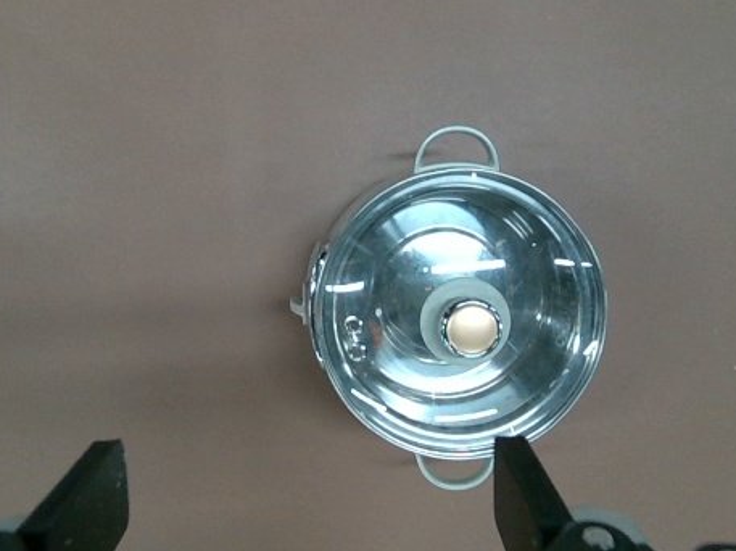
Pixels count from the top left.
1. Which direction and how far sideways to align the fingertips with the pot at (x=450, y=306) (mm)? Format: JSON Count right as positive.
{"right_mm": 88}
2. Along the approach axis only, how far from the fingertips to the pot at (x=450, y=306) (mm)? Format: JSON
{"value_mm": 303}
